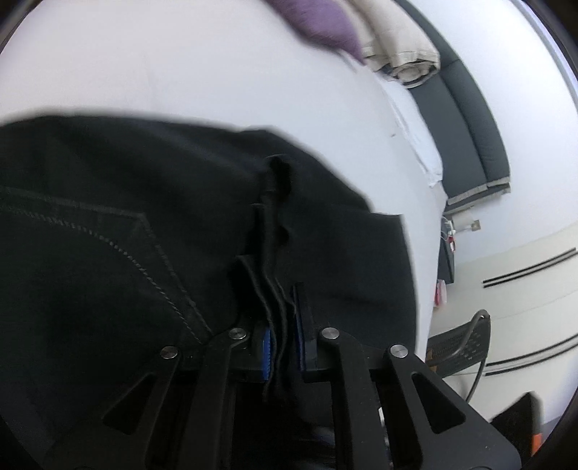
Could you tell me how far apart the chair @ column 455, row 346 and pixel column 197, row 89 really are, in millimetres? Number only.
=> 945
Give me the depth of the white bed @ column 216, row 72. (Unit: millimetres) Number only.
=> 159
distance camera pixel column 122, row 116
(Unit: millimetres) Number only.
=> 93
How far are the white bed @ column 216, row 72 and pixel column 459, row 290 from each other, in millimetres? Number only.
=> 1796
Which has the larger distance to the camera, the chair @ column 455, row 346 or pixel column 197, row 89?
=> chair @ column 455, row 346
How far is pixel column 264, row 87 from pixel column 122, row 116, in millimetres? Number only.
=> 157
